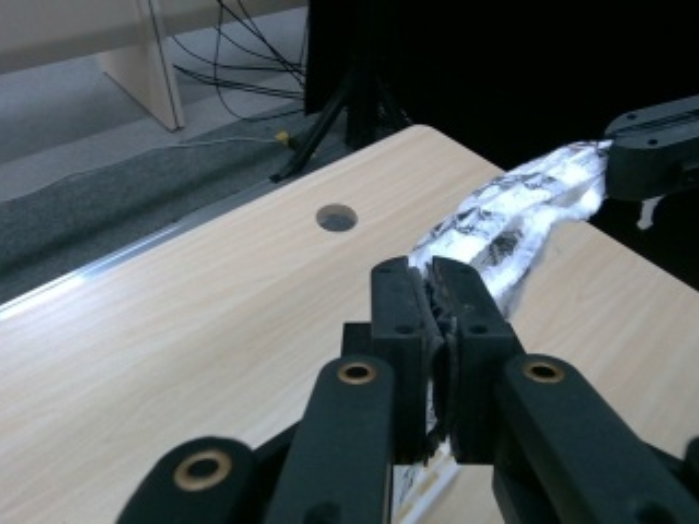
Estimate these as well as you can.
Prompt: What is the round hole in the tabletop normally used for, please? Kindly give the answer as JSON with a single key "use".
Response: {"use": "passing cables through the desk"}

Prompt: Determine the distance from the spot near (x=514, y=215) to point (x=145, y=51). I need it in cm. Number only.
Response: 175.3

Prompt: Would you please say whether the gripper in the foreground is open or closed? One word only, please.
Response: Closed

Prompt: depth of point (x=586, y=188)
I need it in cm. Number only.
Response: 15.4

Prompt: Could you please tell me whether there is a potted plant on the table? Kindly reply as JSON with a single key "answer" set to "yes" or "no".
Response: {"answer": "no"}

